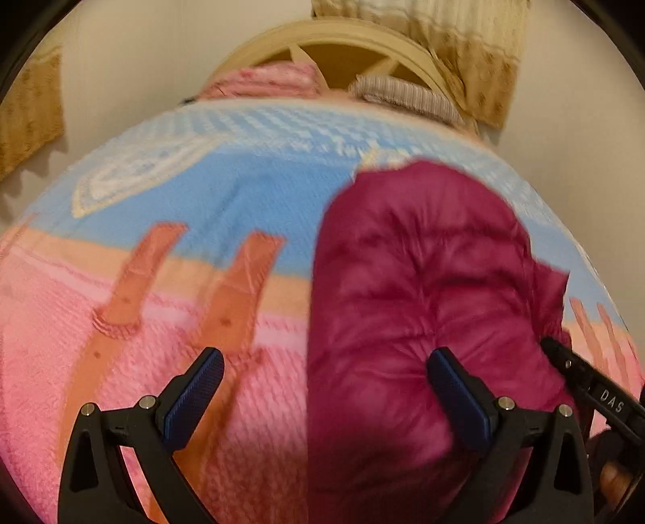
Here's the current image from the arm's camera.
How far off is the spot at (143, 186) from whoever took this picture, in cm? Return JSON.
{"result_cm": 27.6}
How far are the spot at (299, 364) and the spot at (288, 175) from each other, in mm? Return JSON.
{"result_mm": 255}
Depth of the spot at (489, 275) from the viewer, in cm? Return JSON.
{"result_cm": 12.9}
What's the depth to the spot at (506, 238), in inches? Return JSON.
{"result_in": 5.4}
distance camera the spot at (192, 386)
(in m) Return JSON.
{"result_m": 0.075}
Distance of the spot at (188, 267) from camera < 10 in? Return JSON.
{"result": true}
